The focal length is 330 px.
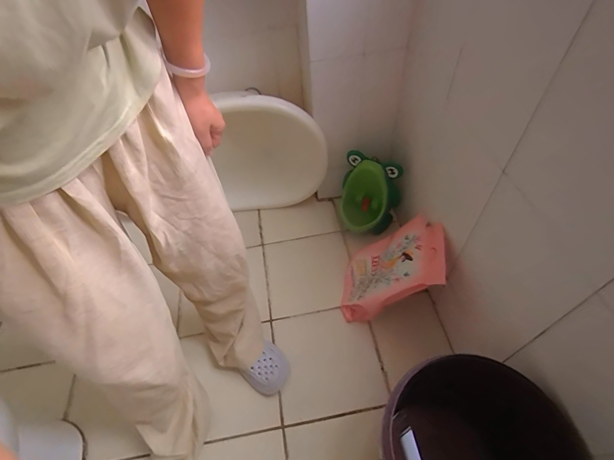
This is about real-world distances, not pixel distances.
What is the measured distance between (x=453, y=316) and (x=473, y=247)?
0.223m

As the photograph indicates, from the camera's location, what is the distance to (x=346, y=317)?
1050mm

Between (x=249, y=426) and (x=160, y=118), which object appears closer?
(x=160, y=118)

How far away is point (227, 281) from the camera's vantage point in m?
0.773

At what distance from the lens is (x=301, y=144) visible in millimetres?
1081

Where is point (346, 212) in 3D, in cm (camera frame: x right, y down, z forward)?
(14.7, -6.7, 124.7)

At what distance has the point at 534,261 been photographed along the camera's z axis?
639 millimetres

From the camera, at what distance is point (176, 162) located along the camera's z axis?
19.90 inches

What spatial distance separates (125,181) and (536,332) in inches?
31.50

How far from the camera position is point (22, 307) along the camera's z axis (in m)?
0.436

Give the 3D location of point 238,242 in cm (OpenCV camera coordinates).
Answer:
(-14.2, 2.5, 68.7)

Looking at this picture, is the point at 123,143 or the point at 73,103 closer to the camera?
the point at 73,103

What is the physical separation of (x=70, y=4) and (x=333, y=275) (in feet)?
3.344

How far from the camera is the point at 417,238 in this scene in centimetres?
96.4

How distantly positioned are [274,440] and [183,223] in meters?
0.646

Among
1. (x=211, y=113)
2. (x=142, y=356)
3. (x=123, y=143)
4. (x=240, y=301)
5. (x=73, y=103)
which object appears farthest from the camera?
(x=240, y=301)

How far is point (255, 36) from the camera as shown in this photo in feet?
3.640

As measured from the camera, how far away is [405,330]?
39.79 inches

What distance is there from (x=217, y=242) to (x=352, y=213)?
0.691 metres

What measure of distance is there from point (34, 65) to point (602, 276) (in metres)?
0.719

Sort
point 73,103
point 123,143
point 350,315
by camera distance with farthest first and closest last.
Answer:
point 350,315
point 123,143
point 73,103

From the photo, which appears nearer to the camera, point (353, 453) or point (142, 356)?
point (142, 356)

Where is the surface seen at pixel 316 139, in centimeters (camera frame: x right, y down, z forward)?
(2.9, -29.2, 107.9)
